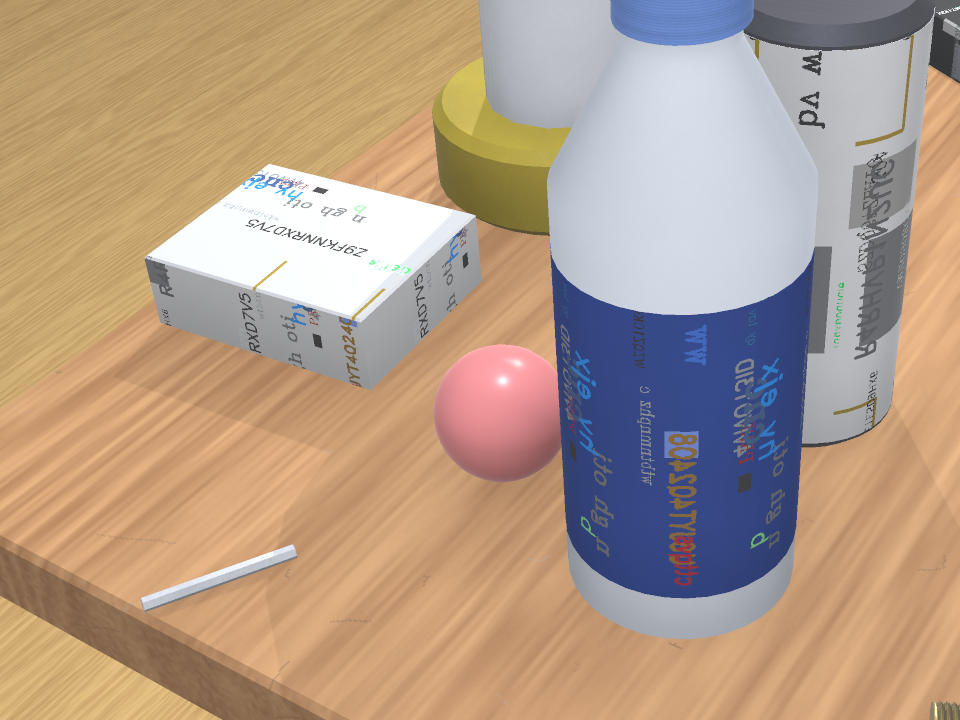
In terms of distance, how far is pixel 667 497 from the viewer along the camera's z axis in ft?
1.183

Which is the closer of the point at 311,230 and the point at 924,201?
the point at 311,230

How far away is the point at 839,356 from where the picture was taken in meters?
0.421

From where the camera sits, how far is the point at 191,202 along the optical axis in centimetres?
211.7

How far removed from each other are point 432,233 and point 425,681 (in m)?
0.173

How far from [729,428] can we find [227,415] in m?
0.190

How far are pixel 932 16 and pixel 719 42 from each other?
0.094 meters

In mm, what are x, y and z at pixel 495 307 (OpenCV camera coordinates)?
(5, -18, 517)

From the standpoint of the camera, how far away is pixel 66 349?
1850mm

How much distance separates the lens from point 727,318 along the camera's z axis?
33.0cm

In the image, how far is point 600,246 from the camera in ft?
1.071

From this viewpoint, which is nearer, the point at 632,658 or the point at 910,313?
the point at 632,658

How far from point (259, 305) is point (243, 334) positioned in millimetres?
18

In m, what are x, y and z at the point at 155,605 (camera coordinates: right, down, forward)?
(-0.088, 0.067, 0.411)

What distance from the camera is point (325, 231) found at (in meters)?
0.511

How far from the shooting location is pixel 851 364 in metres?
0.424
